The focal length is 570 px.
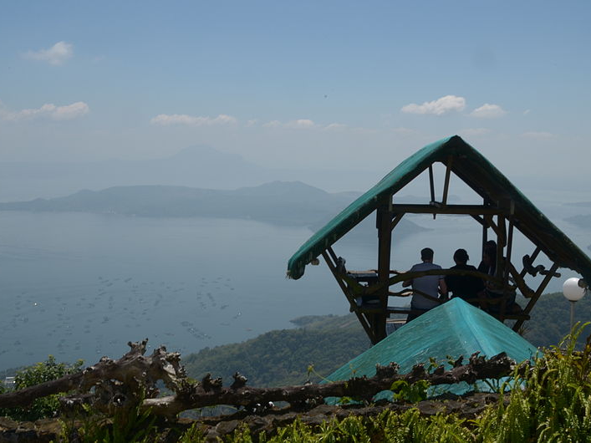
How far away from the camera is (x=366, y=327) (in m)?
11.2

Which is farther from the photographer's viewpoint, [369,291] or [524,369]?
[369,291]

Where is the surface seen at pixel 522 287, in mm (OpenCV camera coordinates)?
(4386, 1283, 10841)

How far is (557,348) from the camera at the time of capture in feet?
11.1

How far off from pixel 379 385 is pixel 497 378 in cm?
89

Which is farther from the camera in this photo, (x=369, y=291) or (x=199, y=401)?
(x=369, y=291)

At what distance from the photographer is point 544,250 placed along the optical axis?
11.0m

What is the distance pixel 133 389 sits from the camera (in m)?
3.64

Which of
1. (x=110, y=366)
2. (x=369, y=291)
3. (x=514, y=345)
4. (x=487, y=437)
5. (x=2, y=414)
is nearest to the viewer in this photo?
(x=487, y=437)

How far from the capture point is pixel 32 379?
18526 millimetres

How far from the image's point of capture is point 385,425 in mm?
3394

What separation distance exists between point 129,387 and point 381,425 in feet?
5.24

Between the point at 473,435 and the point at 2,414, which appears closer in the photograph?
the point at 473,435

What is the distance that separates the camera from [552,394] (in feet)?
10.1

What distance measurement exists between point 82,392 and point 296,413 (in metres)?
1.38

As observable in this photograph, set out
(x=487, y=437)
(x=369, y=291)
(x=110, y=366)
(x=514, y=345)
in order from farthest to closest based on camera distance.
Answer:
(x=369, y=291)
(x=514, y=345)
(x=110, y=366)
(x=487, y=437)

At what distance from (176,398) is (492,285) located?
8.16 meters

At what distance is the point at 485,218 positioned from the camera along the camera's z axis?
11.4m

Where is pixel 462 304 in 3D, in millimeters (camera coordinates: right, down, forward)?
(1796, 894, 6051)

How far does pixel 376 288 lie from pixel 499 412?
7113mm

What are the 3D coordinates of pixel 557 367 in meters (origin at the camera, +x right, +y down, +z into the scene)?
(1.50, 0.83, 3.20)

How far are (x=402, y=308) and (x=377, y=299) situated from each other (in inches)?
26.6

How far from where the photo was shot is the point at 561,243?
33.6 feet
